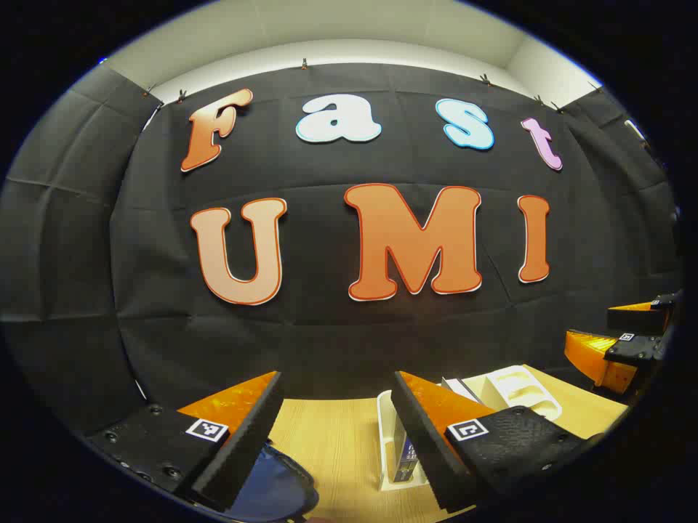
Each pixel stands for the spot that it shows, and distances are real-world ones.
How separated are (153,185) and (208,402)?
661mm

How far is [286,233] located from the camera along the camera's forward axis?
51.2 cm

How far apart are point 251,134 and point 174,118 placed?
349 mm

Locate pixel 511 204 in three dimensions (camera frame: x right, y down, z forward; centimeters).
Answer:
(42.7, -16.9, 48.4)

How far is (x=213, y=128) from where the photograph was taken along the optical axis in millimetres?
472

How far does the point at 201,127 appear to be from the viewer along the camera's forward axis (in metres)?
0.471

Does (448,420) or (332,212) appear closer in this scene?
(448,420)

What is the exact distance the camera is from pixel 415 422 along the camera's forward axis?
84mm

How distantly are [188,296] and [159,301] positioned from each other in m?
0.094

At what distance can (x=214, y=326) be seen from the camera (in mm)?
544

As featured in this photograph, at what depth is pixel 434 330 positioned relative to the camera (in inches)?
21.89

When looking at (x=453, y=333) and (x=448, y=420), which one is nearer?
(x=448, y=420)

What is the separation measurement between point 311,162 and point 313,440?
0.682m

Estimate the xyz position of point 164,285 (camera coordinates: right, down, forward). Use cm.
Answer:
(-49.7, 7.1, 48.3)

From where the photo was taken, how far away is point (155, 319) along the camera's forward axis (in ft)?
1.552

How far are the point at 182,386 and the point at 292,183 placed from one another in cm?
77.8

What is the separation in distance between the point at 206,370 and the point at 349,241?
601 mm

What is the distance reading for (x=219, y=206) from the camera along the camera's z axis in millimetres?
503

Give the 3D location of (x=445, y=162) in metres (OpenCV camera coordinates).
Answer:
(0.239, -0.274, 0.488)

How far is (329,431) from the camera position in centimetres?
36.3

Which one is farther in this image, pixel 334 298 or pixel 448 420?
pixel 334 298
